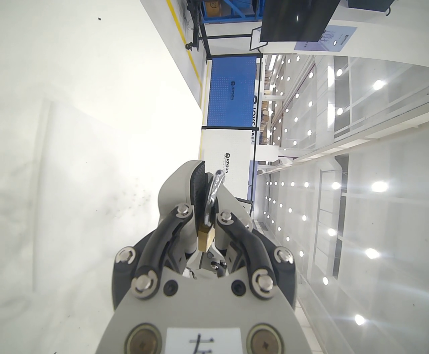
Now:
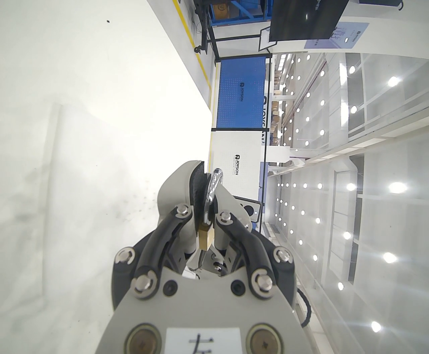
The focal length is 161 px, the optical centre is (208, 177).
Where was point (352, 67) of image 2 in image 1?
[340, 70]
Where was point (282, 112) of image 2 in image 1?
[271, 111]
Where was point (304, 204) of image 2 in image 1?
[291, 202]
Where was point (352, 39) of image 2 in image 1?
[340, 42]
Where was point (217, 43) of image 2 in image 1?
[208, 40]
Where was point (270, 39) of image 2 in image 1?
[261, 39]
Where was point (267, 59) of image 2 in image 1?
[258, 59]
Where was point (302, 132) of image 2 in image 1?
[291, 132]
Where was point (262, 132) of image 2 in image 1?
[252, 132]
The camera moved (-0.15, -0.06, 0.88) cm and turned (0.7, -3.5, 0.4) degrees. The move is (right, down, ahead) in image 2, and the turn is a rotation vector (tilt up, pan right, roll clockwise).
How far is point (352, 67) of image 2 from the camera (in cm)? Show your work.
In image 1: (340, 70)
Lens distortion: too large to triangulate
Estimated depth: about 354.5 cm
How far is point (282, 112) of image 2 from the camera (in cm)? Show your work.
In image 1: (271, 111)
Lens distortion: small
Without the rotation = (271, 111) rotated by (-0.7, 3.5, -0.4) degrees = (282, 111)
Parallax in y = 111 - 112 = -1 px, too small to triangulate
Estimated depth: about 578.4 cm
